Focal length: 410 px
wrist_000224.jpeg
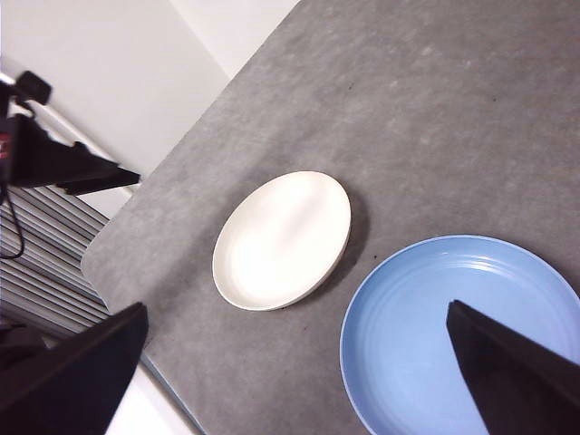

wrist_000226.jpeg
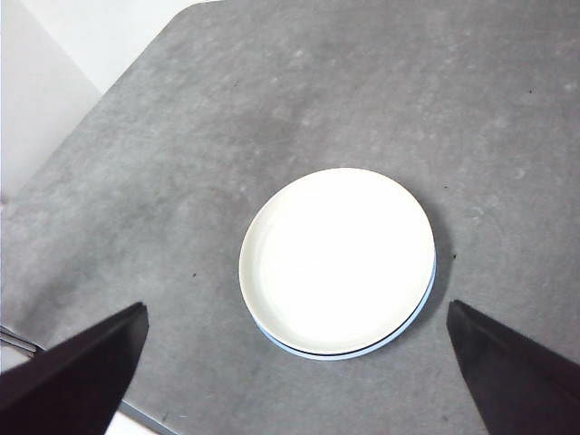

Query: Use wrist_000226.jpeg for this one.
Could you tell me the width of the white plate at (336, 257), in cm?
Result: roughly 20.2 cm
